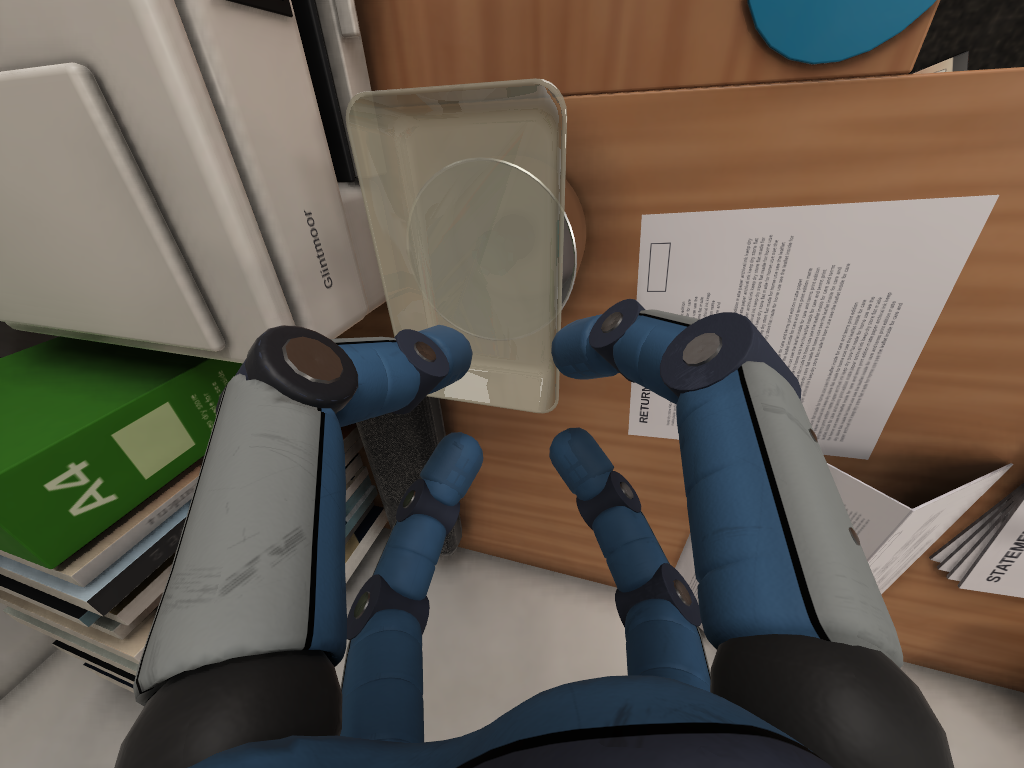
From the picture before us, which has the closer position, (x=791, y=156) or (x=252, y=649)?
(x=252, y=649)

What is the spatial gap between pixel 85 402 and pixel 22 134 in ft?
0.587

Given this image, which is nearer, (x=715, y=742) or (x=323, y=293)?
(x=715, y=742)

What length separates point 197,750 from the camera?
0.110 ft

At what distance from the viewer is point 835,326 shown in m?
0.296

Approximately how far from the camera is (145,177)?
212mm

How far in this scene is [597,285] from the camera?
0.332 metres

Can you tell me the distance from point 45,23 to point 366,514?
557 millimetres

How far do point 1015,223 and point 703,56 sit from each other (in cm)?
21.2

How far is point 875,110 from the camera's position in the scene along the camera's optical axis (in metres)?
0.230

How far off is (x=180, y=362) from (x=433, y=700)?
443 mm

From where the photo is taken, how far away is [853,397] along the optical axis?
0.320m

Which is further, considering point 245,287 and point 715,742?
point 245,287

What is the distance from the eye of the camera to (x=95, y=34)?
17.7 centimetres

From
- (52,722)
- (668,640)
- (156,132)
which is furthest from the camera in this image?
(52,722)

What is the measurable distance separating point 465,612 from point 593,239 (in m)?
0.494

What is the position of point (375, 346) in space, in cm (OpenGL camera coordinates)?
(-3.0, 0.8, -8.8)

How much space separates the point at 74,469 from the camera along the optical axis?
26.8 cm

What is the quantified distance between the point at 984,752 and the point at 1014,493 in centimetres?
30.1

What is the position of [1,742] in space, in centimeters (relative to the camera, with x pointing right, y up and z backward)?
(-56.4, -39.6, -43.9)

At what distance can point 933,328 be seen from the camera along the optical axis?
279 millimetres

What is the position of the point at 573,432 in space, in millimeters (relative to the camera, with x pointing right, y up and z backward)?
(22, -18, -144)

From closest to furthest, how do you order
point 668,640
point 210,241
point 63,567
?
1. point 668,640
2. point 210,241
3. point 63,567
